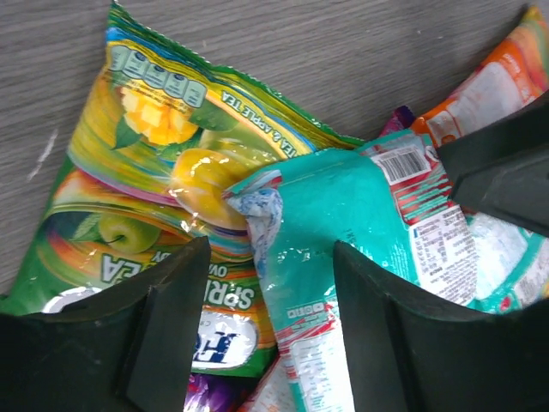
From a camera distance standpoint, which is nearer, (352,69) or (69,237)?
(69,237)

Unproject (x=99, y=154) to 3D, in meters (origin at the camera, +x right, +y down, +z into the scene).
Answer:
(-0.070, -0.021, 0.134)

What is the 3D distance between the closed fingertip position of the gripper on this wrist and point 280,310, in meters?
0.029

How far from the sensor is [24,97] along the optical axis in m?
0.138

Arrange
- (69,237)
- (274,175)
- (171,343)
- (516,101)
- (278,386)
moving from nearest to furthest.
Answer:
(171,343) < (69,237) < (274,175) < (278,386) < (516,101)

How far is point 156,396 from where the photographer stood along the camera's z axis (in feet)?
0.276

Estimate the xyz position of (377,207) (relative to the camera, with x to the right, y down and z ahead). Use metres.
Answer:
(0.049, 0.000, 0.161)

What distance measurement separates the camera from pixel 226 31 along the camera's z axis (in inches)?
6.68

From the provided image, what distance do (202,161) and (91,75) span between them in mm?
63

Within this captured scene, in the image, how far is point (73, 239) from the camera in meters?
0.133

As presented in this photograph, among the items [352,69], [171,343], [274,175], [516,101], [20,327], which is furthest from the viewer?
[516,101]

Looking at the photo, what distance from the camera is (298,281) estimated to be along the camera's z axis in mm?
148

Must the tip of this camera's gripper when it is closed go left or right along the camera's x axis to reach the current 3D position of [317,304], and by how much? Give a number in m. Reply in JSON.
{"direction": "right", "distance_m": 0.021}

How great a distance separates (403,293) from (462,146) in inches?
5.98

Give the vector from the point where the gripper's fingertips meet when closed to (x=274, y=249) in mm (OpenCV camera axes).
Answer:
(2, 1, -2)

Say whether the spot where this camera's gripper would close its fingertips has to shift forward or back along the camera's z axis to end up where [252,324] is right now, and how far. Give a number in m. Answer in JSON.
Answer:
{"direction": "forward", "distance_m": 0.020}

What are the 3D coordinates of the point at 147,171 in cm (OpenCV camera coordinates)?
(-5.2, -1.5, 13.8)

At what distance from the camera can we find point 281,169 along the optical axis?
16.3cm

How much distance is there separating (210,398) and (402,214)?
14.4cm

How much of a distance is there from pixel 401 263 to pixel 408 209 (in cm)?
2.8

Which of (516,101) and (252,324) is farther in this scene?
(516,101)

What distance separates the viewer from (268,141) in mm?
163

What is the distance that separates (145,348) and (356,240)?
0.346 feet

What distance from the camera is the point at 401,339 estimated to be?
2.71 inches

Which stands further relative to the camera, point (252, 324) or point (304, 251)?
point (252, 324)

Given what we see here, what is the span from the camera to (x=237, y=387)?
7.65 inches

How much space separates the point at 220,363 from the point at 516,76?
0.910 ft
